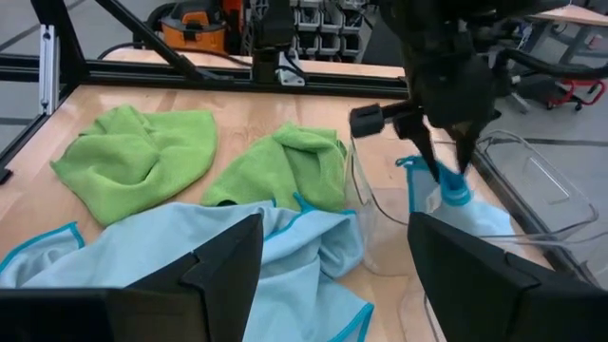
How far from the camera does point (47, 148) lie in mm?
446

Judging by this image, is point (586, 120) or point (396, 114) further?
point (586, 120)

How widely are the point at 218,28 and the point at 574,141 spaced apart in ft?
9.42

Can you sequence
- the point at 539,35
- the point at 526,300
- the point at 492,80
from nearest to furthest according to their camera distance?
the point at 526,300 → the point at 492,80 → the point at 539,35

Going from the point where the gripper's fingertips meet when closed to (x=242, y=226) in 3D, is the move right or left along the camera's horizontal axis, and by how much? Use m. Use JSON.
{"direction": "left", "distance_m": 0.029}

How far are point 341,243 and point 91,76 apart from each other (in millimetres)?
577

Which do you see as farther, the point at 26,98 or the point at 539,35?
the point at 539,35

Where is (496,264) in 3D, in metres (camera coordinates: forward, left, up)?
(0.067, -0.042, -0.020)

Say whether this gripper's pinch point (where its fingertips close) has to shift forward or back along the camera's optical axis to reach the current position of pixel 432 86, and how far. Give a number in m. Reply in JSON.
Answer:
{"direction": "forward", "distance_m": 0.145}

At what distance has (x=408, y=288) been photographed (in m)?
0.35

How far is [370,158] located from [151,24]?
7.265 feet

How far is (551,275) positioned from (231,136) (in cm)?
49.8

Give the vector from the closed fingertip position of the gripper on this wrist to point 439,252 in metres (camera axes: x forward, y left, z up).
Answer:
(-0.025, -0.026, -0.003)

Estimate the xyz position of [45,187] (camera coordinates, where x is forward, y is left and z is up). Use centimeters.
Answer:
(39.3, 33.8, -1.9)

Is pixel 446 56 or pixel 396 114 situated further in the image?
pixel 396 114

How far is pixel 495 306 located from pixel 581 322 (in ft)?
0.06

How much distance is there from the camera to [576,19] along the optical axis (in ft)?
7.33

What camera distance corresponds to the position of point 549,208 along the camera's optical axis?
45.0cm

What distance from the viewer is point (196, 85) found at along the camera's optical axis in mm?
615

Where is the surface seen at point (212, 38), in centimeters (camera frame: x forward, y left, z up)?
(211.5, 64.7, 93.4)

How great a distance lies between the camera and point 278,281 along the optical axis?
1.001 feet

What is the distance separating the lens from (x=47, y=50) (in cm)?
51.0

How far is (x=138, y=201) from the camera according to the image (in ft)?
1.19

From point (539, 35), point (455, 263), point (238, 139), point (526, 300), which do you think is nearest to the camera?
point (526, 300)

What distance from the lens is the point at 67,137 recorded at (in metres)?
0.47

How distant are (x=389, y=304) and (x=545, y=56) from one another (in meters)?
3.54

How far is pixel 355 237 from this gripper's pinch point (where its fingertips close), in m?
0.24
